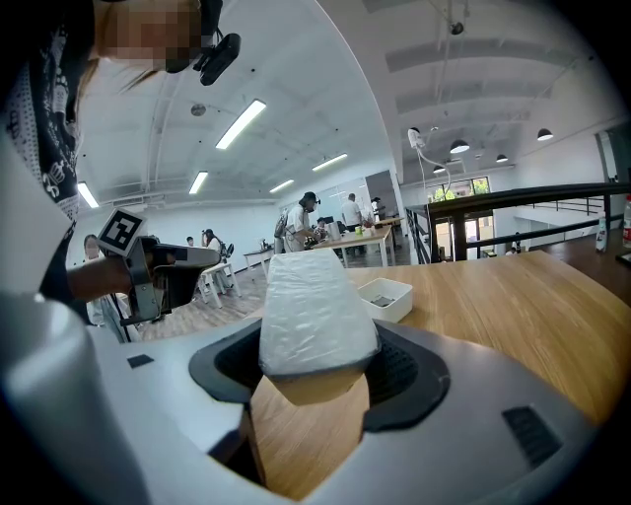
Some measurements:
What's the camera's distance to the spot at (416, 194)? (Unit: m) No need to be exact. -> 4.55 m
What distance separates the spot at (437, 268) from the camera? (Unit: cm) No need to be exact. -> 51 cm
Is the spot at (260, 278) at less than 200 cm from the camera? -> No
